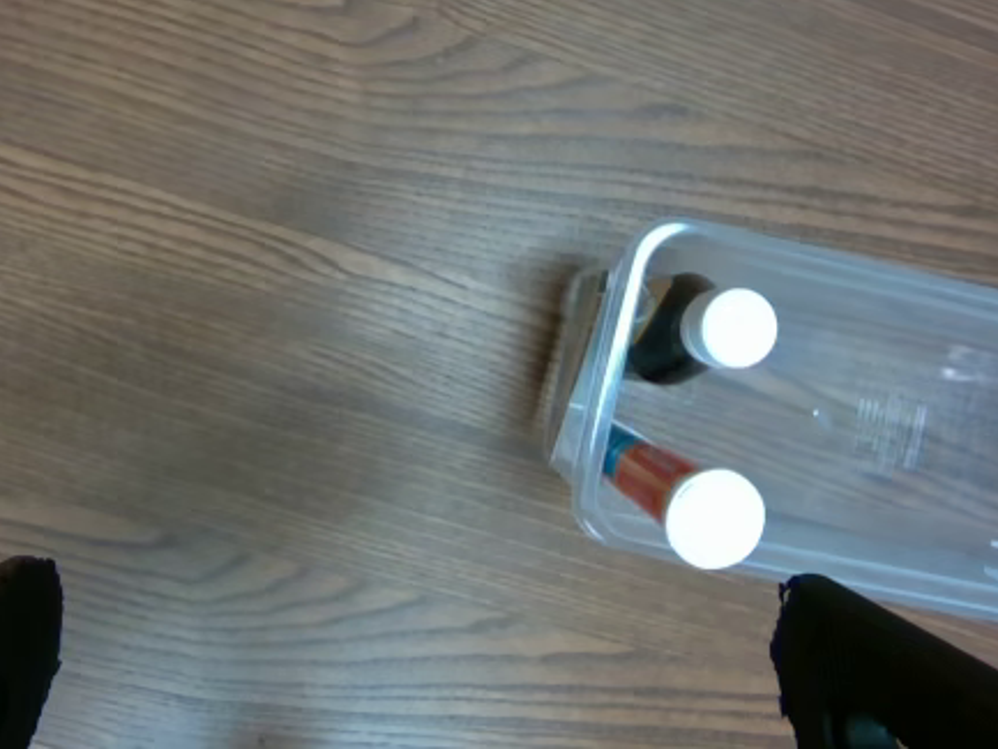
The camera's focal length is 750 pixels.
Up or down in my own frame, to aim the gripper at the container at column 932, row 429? down
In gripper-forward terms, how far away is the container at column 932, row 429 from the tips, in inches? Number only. 10.7
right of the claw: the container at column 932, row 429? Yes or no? Yes.
